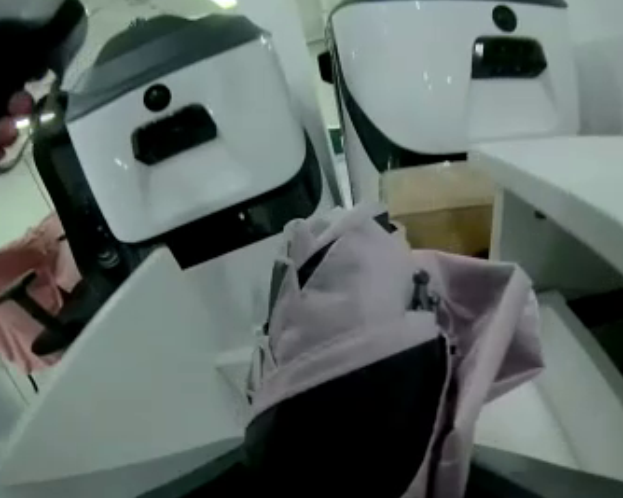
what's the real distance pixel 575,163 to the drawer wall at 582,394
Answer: Approximately 15.1 cm.
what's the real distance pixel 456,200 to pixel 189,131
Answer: Approximately 49.7 cm.
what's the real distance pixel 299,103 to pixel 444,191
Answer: Approximately 53.6 cm.
